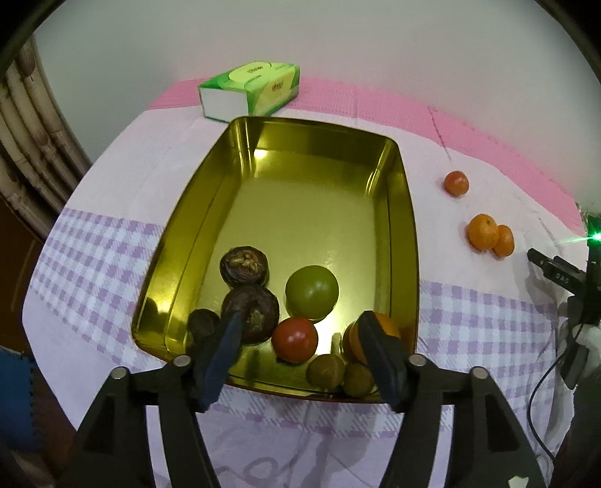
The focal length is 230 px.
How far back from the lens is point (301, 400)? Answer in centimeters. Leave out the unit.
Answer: 14.4
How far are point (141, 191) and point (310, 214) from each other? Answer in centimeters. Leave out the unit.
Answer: 20.2
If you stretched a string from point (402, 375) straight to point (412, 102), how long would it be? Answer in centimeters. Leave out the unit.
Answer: 49.7
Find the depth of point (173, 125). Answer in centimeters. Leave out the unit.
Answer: 28.8
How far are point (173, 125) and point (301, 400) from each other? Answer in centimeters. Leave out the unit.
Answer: 39.6
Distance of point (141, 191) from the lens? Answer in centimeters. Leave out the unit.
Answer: 22.3
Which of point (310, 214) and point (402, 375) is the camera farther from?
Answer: point (310, 214)
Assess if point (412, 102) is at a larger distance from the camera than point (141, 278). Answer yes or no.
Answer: Yes
